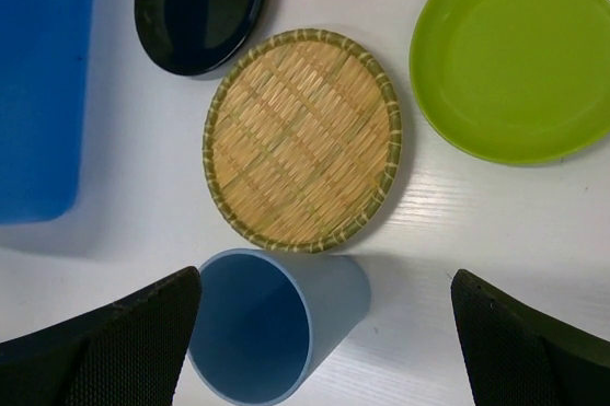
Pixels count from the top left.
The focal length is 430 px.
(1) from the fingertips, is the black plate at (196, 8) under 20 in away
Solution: Yes.
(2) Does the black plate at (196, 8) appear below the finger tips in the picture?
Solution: No.
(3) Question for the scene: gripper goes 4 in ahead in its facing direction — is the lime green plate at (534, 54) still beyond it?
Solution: Yes.
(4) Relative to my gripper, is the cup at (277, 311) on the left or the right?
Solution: left
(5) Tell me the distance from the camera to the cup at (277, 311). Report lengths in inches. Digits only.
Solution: 12.5
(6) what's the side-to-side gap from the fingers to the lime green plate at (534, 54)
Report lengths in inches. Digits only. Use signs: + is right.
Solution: +5.2
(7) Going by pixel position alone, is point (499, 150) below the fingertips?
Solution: No.
